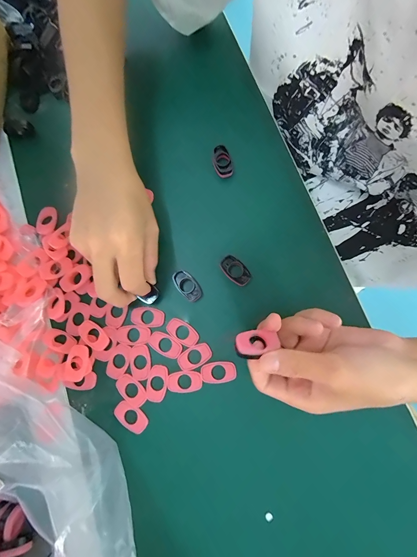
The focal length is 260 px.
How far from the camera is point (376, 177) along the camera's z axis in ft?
0.980

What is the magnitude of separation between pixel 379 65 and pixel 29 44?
0.385 m

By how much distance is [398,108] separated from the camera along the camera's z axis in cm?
20.5

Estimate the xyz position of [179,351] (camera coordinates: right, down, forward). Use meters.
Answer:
(-0.027, 0.070, 0.249)

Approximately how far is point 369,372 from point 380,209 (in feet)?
0.778

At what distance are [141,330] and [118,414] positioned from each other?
7.9cm

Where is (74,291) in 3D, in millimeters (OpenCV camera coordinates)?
(-135, 14, 264)

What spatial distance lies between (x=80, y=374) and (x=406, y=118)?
1.152 ft

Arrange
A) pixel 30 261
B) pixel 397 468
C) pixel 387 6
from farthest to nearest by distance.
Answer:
pixel 397 468, pixel 30 261, pixel 387 6

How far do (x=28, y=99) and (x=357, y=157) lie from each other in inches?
15.44

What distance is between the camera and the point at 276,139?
28.2cm

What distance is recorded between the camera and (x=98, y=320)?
26.0cm

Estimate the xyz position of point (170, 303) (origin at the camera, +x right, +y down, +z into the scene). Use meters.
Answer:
(-0.039, 0.025, 0.268)

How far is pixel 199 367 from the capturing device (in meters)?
0.246

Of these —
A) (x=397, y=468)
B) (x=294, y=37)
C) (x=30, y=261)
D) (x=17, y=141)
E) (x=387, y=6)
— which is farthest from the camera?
(x=397, y=468)

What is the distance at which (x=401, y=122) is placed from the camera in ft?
0.696

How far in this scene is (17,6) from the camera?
319 millimetres

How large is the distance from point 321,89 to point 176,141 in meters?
0.161

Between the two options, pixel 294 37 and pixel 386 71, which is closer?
pixel 386 71

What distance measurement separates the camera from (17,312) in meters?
0.246

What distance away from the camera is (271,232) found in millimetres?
288
